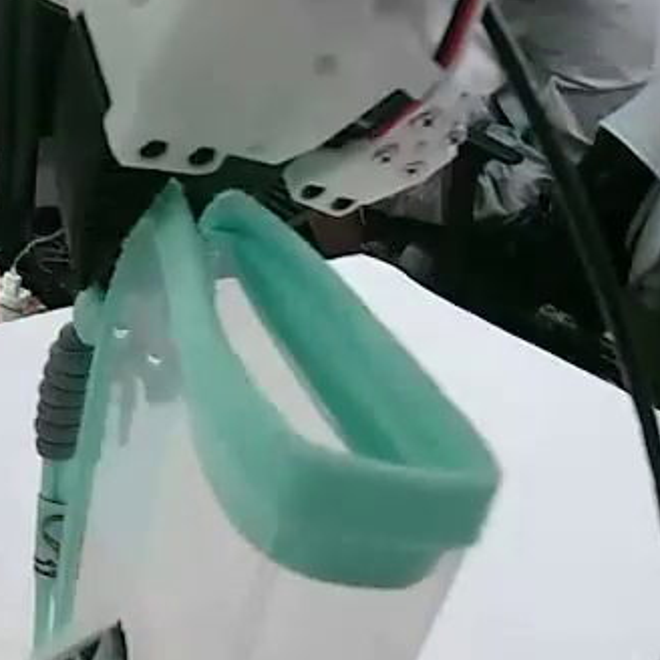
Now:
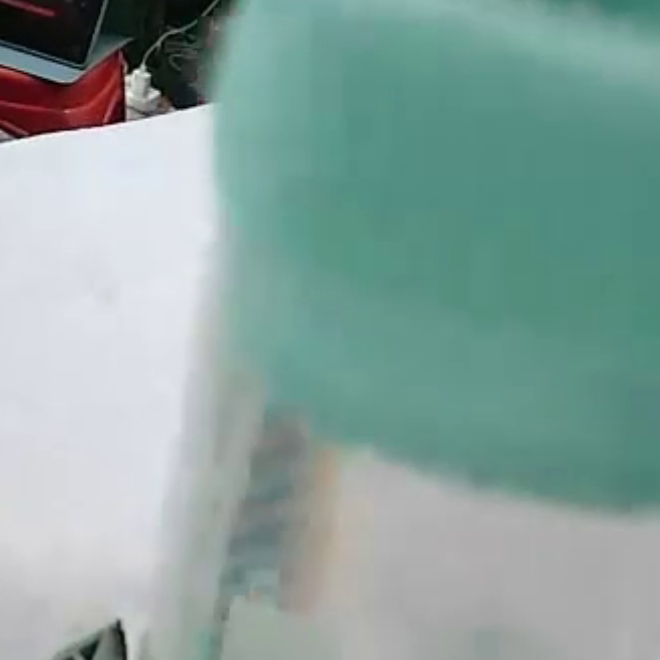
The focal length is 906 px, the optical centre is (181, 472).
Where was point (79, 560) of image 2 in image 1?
out of view
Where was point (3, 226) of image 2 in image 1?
out of view
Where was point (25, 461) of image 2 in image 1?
out of view
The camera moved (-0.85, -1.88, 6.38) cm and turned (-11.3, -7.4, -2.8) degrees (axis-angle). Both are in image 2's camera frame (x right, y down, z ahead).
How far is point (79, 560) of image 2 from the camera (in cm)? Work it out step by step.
Match in image 1: out of view, so can't triangulate
Estimated depth: about 26.8 cm
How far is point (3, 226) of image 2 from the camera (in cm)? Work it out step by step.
Match in image 1: out of view, so can't triangulate
Estimated depth: about 37.2 cm
